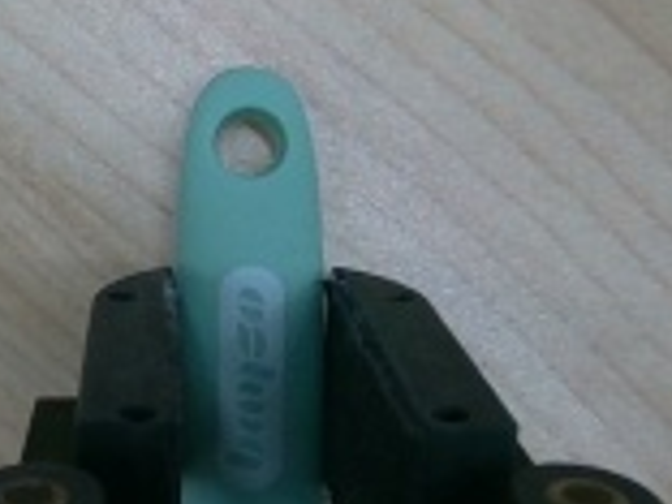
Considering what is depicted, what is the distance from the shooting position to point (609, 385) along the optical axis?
118 millimetres

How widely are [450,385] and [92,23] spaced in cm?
6.1

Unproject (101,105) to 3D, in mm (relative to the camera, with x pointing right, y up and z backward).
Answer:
(-28, 17, -108)

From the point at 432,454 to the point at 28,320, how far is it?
0.182 ft

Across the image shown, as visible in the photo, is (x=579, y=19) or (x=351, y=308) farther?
(x=579, y=19)

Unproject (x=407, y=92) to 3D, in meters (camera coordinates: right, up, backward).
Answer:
(0.008, 0.019, -0.114)

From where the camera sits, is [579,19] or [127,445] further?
[579,19]

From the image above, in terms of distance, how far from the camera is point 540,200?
0.117 m

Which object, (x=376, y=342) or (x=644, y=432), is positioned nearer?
(x=376, y=342)

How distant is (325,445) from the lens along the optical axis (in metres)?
0.094

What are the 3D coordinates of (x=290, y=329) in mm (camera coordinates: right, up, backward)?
(-5, -8, -92)

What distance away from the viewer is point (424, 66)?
0.115 metres

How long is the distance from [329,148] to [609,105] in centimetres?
3.4

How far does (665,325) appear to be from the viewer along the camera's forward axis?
0.119m

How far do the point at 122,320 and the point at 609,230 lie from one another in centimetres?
6.3

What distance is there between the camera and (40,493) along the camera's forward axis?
66 mm

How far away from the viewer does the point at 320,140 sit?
111 mm

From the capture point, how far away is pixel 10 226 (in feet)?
0.348

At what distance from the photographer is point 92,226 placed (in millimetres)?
108

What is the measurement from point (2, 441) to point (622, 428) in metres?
0.074

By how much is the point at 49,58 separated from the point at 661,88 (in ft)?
0.237
